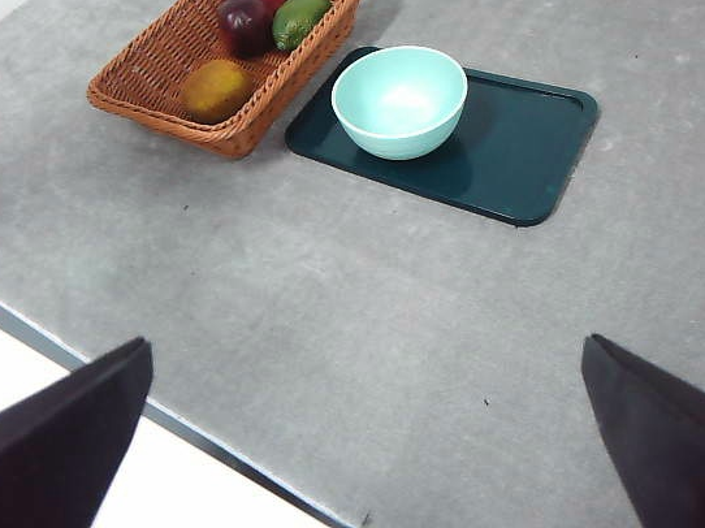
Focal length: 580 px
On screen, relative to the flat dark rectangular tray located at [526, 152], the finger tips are lower.
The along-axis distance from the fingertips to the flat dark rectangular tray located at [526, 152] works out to 404 millimeters.
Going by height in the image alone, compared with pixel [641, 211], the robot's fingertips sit lower.
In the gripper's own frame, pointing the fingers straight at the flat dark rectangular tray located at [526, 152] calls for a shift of 142 millimeters right and 67 millimeters down.
